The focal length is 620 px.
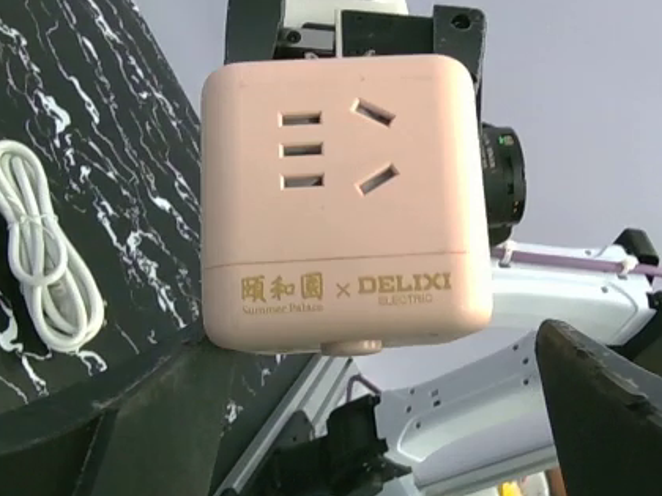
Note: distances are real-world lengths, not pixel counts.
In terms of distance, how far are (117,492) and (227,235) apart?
4.9 centimetres

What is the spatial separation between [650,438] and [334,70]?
0.293ft

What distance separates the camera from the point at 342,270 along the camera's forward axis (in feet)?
0.377

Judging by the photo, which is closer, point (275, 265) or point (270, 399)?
point (275, 265)

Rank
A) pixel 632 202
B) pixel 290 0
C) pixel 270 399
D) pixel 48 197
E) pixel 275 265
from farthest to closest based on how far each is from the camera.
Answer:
pixel 632 202 > pixel 270 399 > pixel 48 197 > pixel 290 0 > pixel 275 265

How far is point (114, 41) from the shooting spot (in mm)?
752

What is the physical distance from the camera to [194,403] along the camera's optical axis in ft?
0.385

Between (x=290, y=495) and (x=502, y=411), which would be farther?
(x=290, y=495)

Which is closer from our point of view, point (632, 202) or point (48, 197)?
point (48, 197)

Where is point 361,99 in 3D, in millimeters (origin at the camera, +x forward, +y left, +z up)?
(124, -6, 30)

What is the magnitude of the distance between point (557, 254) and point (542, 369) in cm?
30.3

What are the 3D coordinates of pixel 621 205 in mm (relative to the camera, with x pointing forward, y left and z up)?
(782, -387, 57)

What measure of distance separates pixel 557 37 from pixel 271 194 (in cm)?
74.5

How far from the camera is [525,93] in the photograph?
0.779m

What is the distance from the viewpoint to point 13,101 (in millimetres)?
568

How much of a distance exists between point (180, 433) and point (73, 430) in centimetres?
3.2

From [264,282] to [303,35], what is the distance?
17.0 cm

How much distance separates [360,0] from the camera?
0.269 metres

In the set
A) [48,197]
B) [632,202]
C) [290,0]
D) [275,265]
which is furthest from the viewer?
[632,202]

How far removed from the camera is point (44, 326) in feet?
1.533

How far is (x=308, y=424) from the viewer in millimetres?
741

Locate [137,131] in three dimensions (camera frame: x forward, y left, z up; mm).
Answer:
(714, 214, 130)

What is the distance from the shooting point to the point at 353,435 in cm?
59.2
